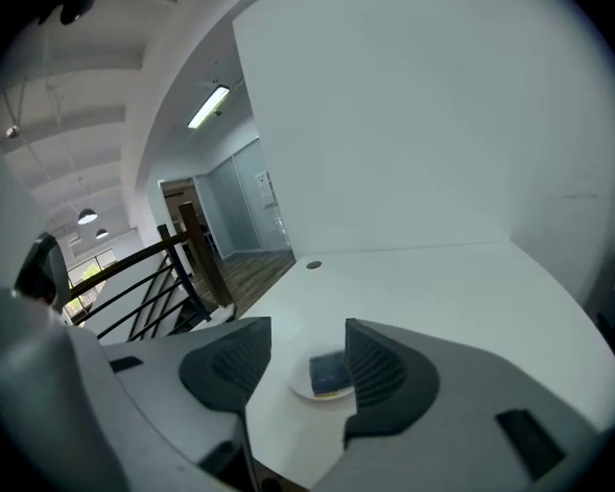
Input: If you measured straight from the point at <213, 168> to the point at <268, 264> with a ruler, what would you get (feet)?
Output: As the crow flies, the point at <213, 168> to the point at <268, 264> is 11 feet.
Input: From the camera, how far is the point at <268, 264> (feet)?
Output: The picture puts the point at <268, 264> at a depth of 11 feet.
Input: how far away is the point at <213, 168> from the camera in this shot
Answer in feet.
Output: Looking through the camera, the point at <213, 168> is about 13 feet away.
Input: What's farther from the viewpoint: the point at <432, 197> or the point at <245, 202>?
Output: Looking at the point at <432, 197> and the point at <245, 202>, the one further back is the point at <245, 202>.
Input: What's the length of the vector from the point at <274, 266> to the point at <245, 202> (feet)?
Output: The Euclidean distance from the point at <274, 266> to the point at <245, 202> measures 6 feet.
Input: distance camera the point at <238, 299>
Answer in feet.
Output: In this image, the depth of the point at <238, 299> is roughly 8 feet.
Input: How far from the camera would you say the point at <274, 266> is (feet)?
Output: The camera sees the point at <274, 266> at a depth of 10 feet.
